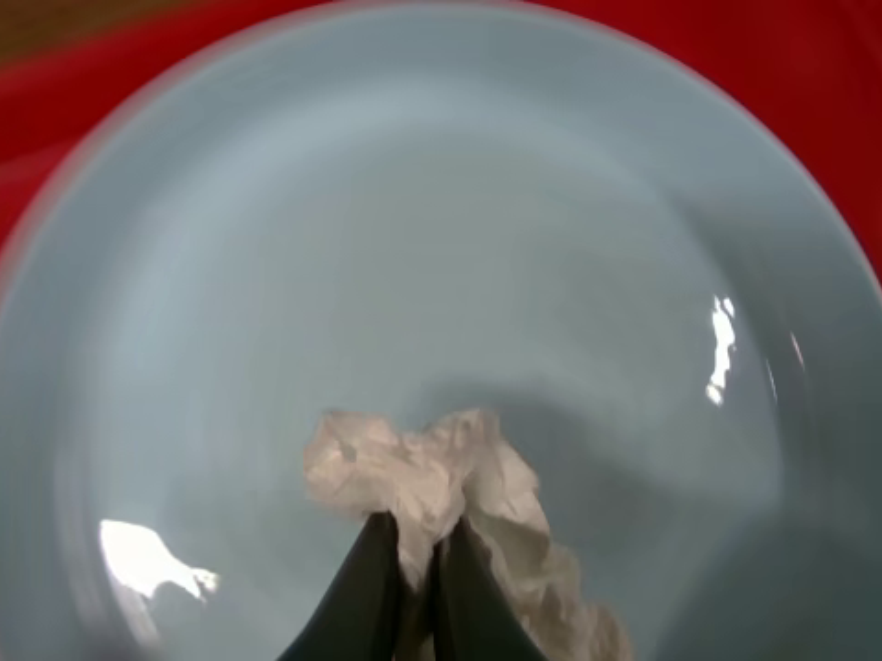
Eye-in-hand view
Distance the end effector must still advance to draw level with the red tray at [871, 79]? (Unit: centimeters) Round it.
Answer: 9
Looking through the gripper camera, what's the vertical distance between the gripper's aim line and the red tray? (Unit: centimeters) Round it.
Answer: up 6
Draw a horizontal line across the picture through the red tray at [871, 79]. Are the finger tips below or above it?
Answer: below
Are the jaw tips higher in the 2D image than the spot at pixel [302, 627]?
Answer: yes
